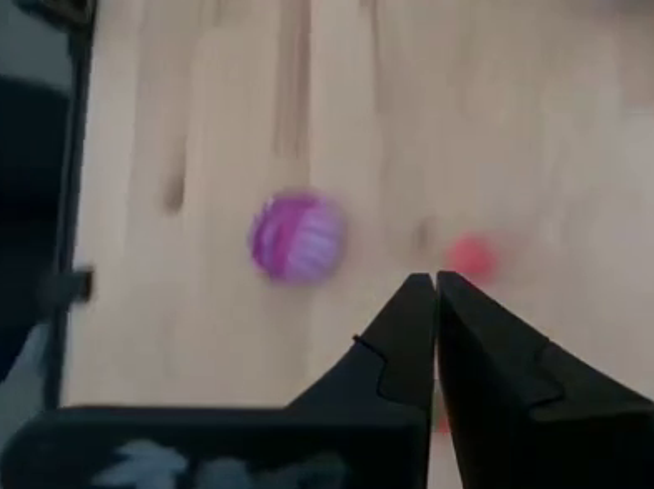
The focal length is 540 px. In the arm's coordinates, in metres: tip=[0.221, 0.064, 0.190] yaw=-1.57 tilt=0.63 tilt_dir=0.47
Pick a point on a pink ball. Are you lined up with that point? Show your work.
Pink ball: pixel (300, 225)
Where the gripper would land, going straight down: (512, 304)
Gap right in the image ~ -0.108 m
Gap up in the image ~ 0.043 m
Image right, in the arm's axes = (cos(yaw), sin(yaw)) = (cos(-1.57), sin(-1.57)) = (0.001, -1.000)
Image up, in the arm's axes = (-sin(yaw), cos(yaw)) = (1.000, 0.001)
Move = gap right * image right + gap up * image up = -0.108 * (0.001, -1.000) + 0.043 * (1.000, 0.001) = (0.043, 0.108) m
Target = tip + move = (0.221, 0.064) + (0.043, 0.108) = (0.264, 0.172) m
Distance to move = sqrt(0.043**2 + 0.108**2) = 0.116 m
Lined up (within 0.02 m)? 0.116 >= 0.02, so no
